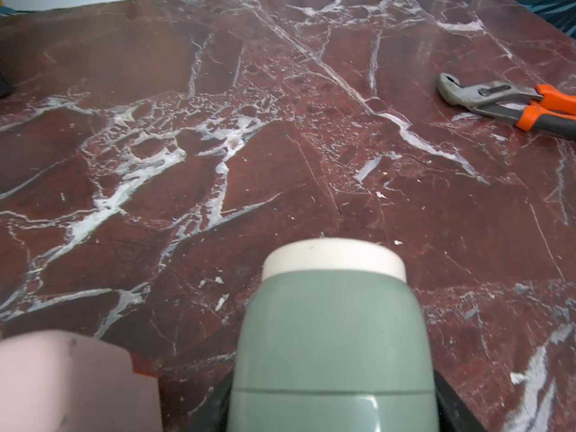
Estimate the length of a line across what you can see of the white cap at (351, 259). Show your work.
Physical size ≈ 4.0 cm
Edge pixels: (266, 258), (402, 261)
Apparent size = sqrt((402 - 266)^2 + (261 - 258)^2) = 136 px
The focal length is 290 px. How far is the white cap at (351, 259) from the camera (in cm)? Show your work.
Distance = focal length * physical size / apparent size = 290 * 4.0 / 136 = 8.5 cm
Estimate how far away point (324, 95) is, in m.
0.29
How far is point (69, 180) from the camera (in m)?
0.22
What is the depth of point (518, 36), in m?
0.38
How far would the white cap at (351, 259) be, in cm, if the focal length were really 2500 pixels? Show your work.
Distance = focal length * physical size / apparent size = 2500 * 4.0 / 136 = 73.5 cm
